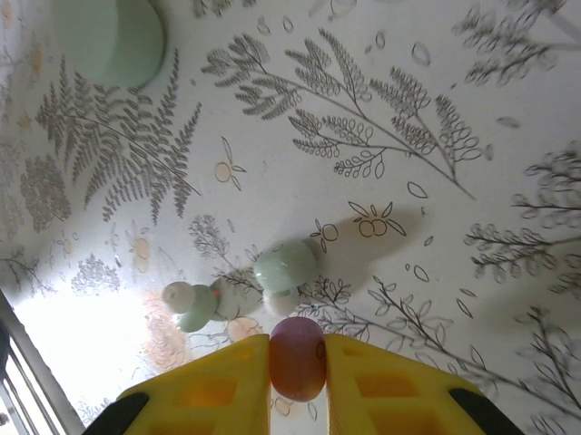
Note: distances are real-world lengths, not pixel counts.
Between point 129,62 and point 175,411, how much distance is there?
0.450ft

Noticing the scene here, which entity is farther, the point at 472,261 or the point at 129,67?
the point at 129,67

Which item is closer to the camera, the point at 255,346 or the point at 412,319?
the point at 255,346

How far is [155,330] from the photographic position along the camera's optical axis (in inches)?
6.88

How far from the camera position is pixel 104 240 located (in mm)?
196

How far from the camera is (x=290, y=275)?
0.112 meters

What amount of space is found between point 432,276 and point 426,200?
2.1cm

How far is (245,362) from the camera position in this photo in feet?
0.245

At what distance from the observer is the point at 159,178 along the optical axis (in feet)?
0.537

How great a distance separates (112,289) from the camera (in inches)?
7.69

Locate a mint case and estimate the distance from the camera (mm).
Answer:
[109,36], 136 mm

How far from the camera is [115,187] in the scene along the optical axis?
0.607 feet

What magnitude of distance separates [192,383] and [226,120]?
0.323ft

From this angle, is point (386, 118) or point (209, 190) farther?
point (209, 190)

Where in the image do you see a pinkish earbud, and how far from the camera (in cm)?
[297,355], 8.7 cm

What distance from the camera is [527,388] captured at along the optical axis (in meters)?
0.088

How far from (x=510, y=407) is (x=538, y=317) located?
0.083 ft

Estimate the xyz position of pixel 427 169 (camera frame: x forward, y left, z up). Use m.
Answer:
(0.098, -0.037, 0.013)

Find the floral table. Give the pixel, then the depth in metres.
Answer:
(436, 109), 0.095 metres

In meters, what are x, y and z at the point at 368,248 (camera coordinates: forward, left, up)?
(0.109, -0.023, -0.010)
